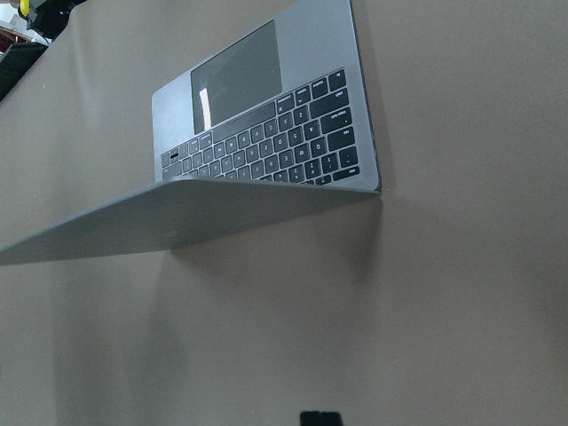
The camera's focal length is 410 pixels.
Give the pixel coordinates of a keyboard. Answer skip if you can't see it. (x=267, y=133)
